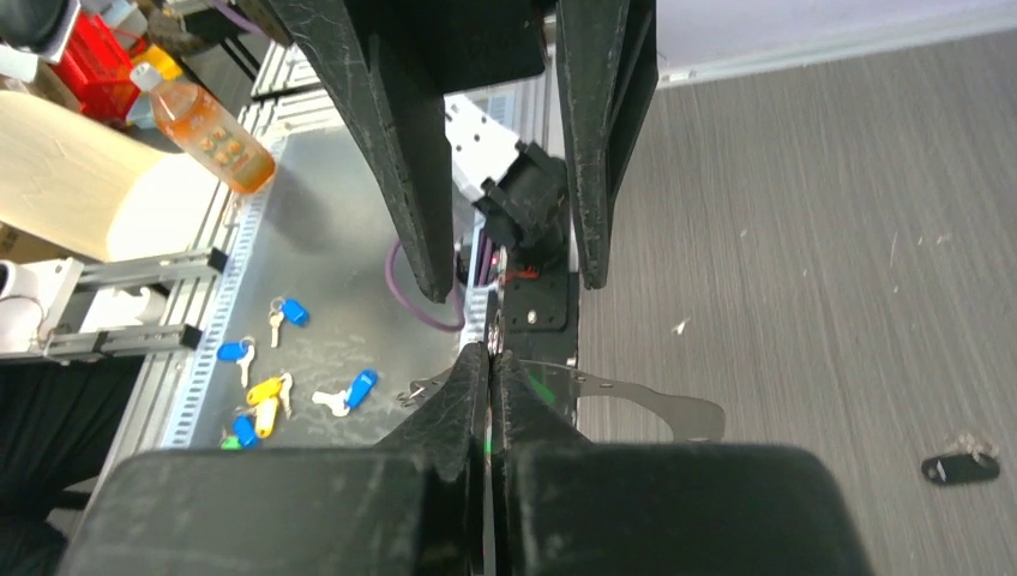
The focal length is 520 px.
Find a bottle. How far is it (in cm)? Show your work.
Position in the image: (196, 123)
Endpoints: (180, 145), (220, 106)
Size in pixels = sqrt((220 - 180)^2 + (145 - 106)^2) = 56 px
Real size ≈ 7.3 cm
Distance from the camera = focal length * real size / size in pixels = 520 * 7.3 / 56 = 67.8 cm
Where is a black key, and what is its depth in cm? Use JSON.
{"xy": [951, 468], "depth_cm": 39.2}
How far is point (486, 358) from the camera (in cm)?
13.1
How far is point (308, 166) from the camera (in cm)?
77.2
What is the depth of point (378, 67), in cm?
12.7
